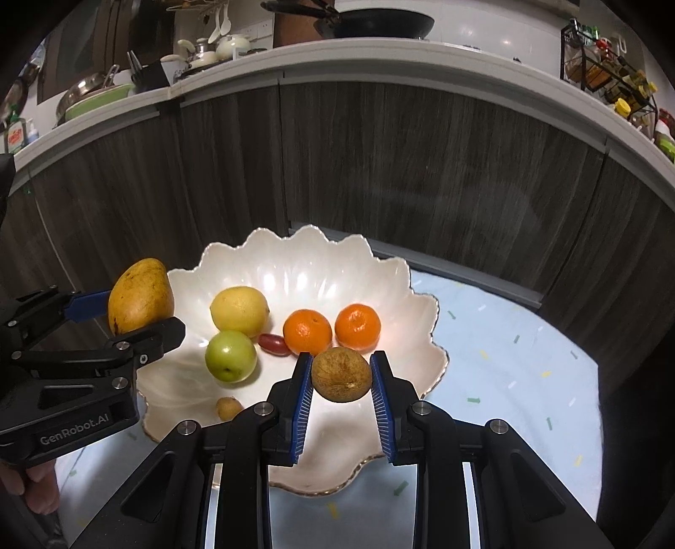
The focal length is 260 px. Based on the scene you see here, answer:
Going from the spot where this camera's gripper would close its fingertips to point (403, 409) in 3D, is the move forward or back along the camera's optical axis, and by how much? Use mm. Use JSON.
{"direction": "back", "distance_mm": 50}

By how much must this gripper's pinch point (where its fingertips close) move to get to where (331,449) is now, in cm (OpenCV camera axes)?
(-0.9, 8.4, 4.2)

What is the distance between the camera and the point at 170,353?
21.2 centimetres

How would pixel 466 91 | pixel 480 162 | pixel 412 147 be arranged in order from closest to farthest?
pixel 466 91 < pixel 480 162 < pixel 412 147

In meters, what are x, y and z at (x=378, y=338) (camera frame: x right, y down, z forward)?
(0.038, 0.048, 0.260)

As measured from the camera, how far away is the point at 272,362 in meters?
0.243

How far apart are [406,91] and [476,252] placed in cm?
30.7

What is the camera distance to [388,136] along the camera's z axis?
0.369 metres

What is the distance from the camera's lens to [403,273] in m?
0.262

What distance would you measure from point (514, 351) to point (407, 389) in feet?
0.819

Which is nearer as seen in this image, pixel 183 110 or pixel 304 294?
pixel 304 294

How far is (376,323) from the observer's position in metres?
0.243

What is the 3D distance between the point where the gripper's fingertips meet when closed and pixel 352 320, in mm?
113

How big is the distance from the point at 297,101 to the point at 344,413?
490mm

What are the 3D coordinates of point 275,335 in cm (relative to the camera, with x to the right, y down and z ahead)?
(-6.4, 4.3, 24.7)

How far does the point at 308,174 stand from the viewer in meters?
0.475

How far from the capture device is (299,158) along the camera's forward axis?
0.459 meters

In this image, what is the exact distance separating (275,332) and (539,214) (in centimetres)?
44.1

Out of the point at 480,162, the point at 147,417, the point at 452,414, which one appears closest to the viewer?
the point at 147,417

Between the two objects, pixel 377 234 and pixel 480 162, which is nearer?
pixel 480 162

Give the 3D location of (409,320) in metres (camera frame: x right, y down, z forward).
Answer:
(0.064, 0.028, 0.240)

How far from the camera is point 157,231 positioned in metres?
0.603

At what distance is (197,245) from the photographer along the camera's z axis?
0.775 metres

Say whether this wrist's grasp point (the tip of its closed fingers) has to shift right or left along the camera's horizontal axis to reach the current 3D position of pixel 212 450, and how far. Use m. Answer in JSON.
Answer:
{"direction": "left", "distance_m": 0.041}

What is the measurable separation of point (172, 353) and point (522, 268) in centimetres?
54.9

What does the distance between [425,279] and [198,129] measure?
2.087 ft

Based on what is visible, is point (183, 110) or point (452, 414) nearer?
point (452, 414)
